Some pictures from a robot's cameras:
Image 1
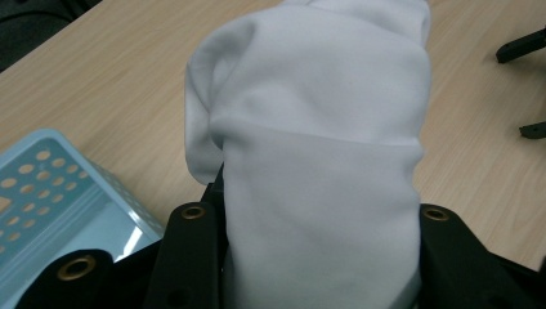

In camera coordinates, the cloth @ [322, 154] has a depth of 6.4 centimetres.
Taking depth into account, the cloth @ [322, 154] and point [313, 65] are 2.2 centimetres apart.
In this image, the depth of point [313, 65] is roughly 6.6 centimetres.
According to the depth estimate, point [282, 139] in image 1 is 6.6 centimetres from the camera.
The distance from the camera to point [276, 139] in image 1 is 6.6 centimetres.
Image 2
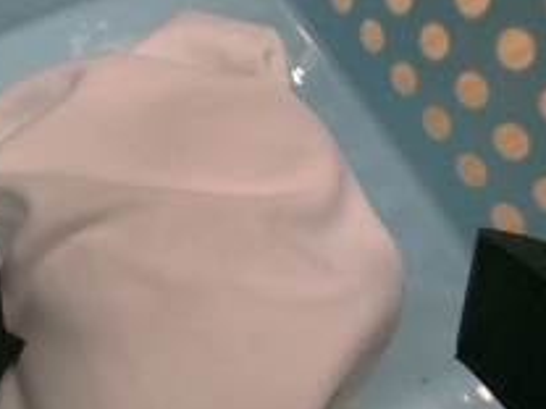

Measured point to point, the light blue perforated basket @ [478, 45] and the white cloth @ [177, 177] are 7.8 centimetres apart.
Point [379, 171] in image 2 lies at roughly 17.4 centimetres from the camera.
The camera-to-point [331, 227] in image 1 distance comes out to 6.3 centimetres.
